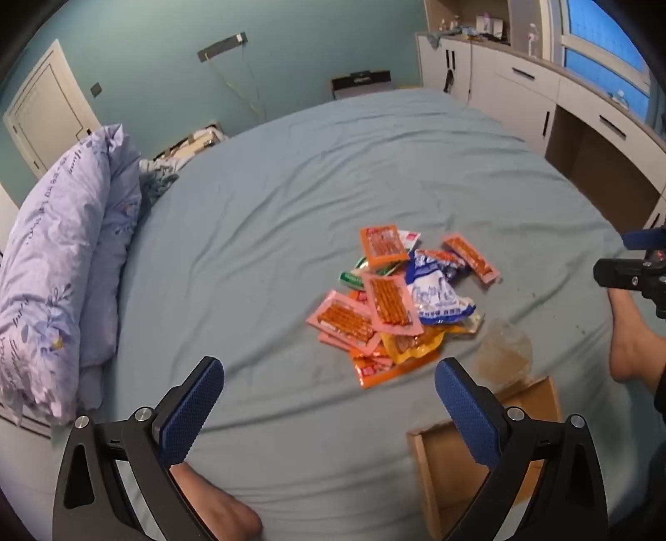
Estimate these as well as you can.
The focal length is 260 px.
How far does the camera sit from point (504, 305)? It's about 0.314 metres away.
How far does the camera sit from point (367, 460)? It's about 0.251 metres away.
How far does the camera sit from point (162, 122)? It's about 1.296 metres away.
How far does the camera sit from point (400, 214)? It's about 0.443 metres away.
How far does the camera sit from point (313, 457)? It's about 0.263 metres away.
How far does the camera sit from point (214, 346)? It's about 0.372 metres away.
